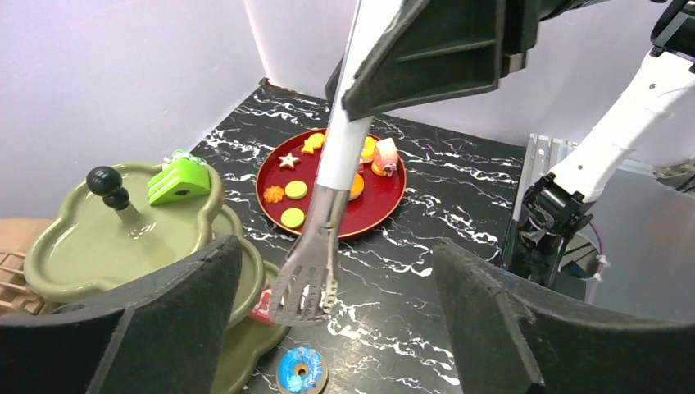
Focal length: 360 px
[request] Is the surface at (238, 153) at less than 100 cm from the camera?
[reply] Yep
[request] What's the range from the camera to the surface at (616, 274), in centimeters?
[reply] 57.5
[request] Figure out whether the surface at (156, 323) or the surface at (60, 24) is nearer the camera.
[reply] surface at (156, 323)
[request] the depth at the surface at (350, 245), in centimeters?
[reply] 64.0
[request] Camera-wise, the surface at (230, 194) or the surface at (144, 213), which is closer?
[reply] surface at (144, 213)
